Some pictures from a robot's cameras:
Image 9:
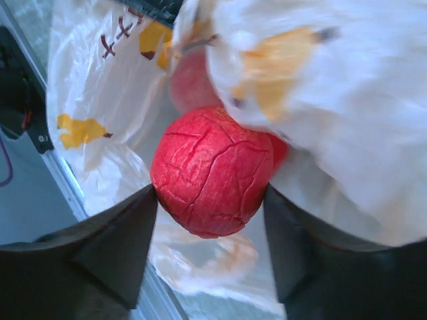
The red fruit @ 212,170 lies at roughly 12 cm from the camera.
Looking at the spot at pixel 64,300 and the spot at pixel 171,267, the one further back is the spot at pixel 171,267.
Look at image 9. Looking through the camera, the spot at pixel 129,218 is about 10 cm away.
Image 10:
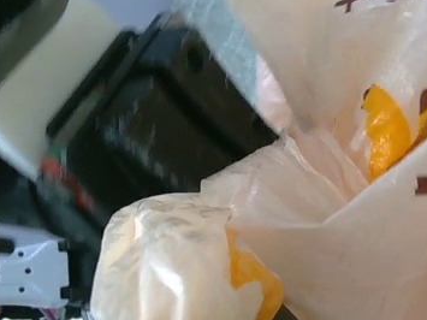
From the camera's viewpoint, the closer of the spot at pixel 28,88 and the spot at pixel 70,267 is the spot at pixel 28,88.
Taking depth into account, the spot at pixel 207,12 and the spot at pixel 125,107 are 45 cm apart.
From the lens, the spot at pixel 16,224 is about 20 cm away.
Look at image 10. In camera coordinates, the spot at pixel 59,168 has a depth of 13 cm.
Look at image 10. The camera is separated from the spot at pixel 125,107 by 13 cm.
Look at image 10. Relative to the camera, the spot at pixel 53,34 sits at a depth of 15 cm.
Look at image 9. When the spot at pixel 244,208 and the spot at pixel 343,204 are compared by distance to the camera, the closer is the spot at pixel 244,208.
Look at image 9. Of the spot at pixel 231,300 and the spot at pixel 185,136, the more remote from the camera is the spot at pixel 231,300.
